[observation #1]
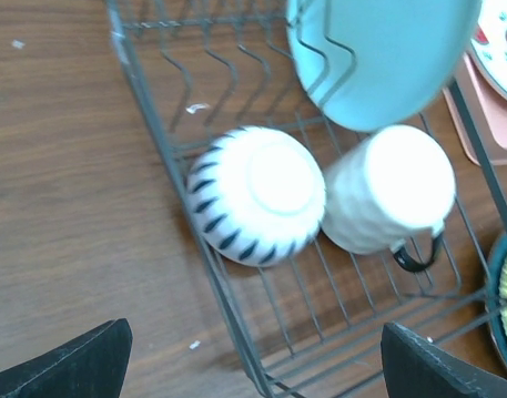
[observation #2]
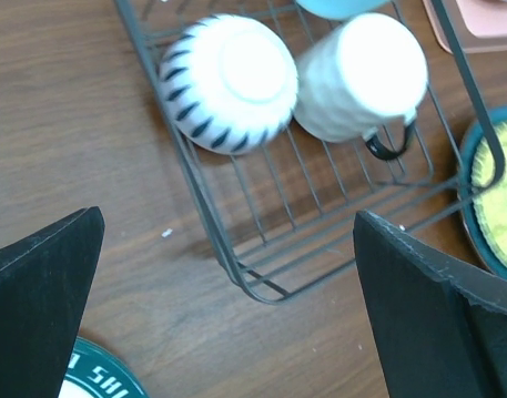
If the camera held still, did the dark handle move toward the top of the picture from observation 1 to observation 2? Yes.
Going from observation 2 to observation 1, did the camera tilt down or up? Up.
